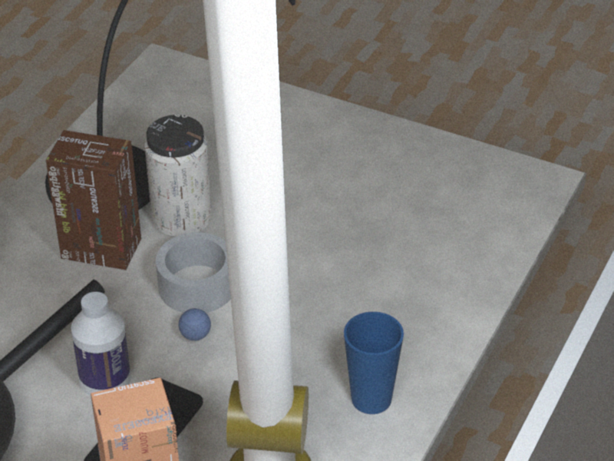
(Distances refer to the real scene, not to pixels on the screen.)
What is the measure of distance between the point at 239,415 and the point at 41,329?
0.335 m

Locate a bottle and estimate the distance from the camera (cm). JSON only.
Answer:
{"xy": [100, 346], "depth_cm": 176.6}

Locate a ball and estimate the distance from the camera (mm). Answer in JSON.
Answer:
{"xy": [194, 324], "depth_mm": 1867}

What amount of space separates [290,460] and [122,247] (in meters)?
0.426

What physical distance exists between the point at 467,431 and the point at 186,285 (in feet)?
3.749

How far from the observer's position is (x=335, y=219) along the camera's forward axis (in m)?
2.057

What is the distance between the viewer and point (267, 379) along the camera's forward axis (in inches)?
60.88

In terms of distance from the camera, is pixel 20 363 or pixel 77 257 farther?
pixel 77 257

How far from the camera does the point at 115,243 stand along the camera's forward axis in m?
1.957

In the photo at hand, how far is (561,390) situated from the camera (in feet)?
5.148

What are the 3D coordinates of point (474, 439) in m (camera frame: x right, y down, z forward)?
(0.313, 0.391, 2.886)

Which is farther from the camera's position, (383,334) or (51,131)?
(51,131)

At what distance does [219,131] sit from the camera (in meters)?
1.295

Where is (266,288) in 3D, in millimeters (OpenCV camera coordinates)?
(-37, 54, 1437)

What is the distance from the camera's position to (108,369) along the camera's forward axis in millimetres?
1795

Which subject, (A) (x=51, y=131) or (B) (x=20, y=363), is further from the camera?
(A) (x=51, y=131)

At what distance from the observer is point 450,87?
3.689 metres

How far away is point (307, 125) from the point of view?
220.6cm

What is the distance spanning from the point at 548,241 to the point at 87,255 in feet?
1.970
